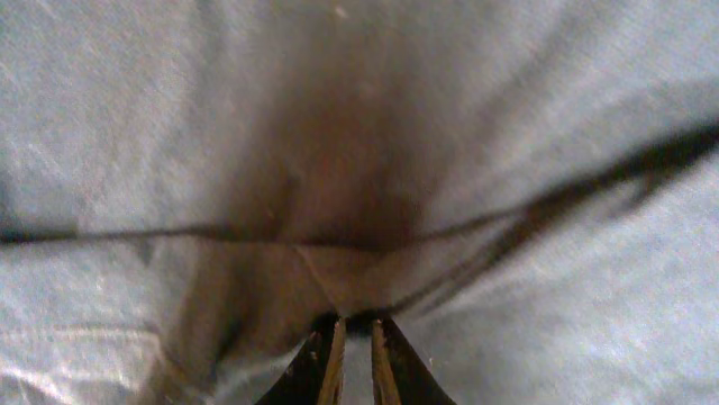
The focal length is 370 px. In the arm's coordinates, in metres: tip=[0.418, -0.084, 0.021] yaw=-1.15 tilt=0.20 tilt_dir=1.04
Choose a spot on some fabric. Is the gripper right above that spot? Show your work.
Fabric: pixel (285, 162)
Where the gripper would land: (366, 284)
Error right in the image ≈ -0.026 m
Error up in the image ≈ 0.039 m
Image right, in the arm's axes = (cos(yaw), sin(yaw)) = (cos(-1.15), sin(-1.15)) = (0.408, -0.913)
Image up, in the arm's axes = (-sin(yaw), cos(yaw)) = (0.913, 0.408)
Move = error right × image right + error up × image up = -0.026 × (0.408, -0.913) + 0.039 × (0.913, 0.408) = (0.025, 0.040) m
New position = tip + move = (0.418, -0.084) + (0.025, 0.040) = (0.443, -0.044) m
Length of the move = √(0.025² + 0.040²) = 0.047 m
Lined up (within 0.02 m)? 0.047 ≥ 0.02, so no
